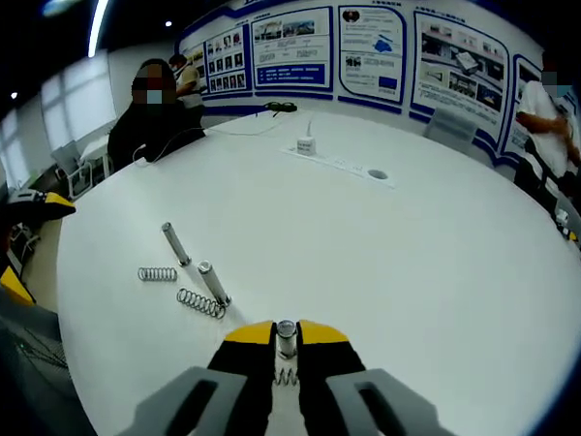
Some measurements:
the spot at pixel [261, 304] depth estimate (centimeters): 18.0
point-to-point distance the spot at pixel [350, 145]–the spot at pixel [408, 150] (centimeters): 20.2
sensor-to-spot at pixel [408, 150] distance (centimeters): 53.3
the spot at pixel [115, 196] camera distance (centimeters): 36.4
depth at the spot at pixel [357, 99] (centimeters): 178.8
